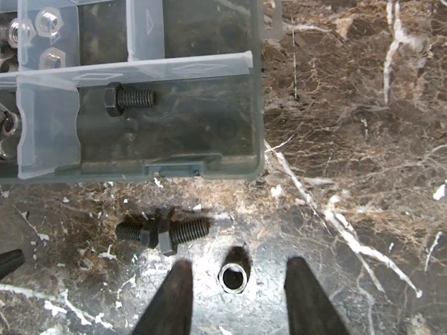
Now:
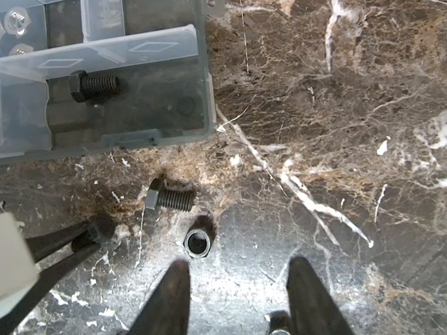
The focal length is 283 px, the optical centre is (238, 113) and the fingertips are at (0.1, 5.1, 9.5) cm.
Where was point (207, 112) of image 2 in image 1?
[259, 149]
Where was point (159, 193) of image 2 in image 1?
[193, 219]
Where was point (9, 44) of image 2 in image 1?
[39, 47]
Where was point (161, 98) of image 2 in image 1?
[200, 117]
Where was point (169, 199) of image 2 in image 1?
[202, 226]
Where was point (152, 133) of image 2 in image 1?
[196, 166]
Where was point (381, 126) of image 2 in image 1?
[440, 168]
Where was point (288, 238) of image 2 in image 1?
[329, 279]
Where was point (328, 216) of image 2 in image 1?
[374, 260]
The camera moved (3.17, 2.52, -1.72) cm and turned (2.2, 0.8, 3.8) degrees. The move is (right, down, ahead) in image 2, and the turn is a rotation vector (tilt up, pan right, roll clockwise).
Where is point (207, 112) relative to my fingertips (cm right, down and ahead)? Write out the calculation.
Same point in image 1: (259, 149)
Lens distortion: small
Without the rotation = (259, 149) rotated by (-2.2, -0.8, -3.8) degrees = (258, 159)
Disparity in x = 258 − 207 = 51 px
Pixels from centre = 258 − 238 = 20 px
Depth = (focal length × move right − pixels from centre × move ahead) ÷ disparity = (283 × 3.17 − 20 × (-1.72)) ÷ 51 = (897.11 − (-34.4)) ÷ 51 = 931.51 ÷ 51 = 18.3 cm
Right of the camera = (x − centre x) × depth ÷ focal length = (207 − 238) × 18.3 ÷ 283 = -2.0 cm
Down from the camera = (y − centre y) × depth ÷ focal length = (112 − 113) × 18.3 ÷ 283 = -0.1 cm
From the fingertips = (right, down, depth) − fingertips = (-2.0, -0.1, 18.3) − (0.1, 5.1, 9.5) = (-2.1, -5.2, 8.8) cm
Would closing now pinch that exact spot? no
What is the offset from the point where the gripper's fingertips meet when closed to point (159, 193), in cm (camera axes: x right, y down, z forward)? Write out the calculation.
Same point in image 1: (193, 219)
Lens distortion: small
Without the rotation = (193, 219) rotated by (-2.2, -0.8, -3.8) degrees = (196, 235)
Disparity in y = 235 − 193 = 42 px
Pixels from centre = 235 − 113 = 122 px
Depth = (focal length × move down − pixels from centre × move ahead) ÷ disparity = (283 × 2.52 − 122 × (-1.72)) ÷ 42 = (713.16 − (-209.84)) ÷ 42 = 923 ÷ 42 = 22.0 cm
Right of the camera ≈ -6.1 cm
Down from the camera ≈ 5.8 cm
From the fingertips = (right, down, depth) − fingertips = (-6.1, 5.8, 22.0) − (0.1, 5.1, 9.5) = (-6.2, 0.7, 12.5) cm
Would closing now pinch that exact spot? no
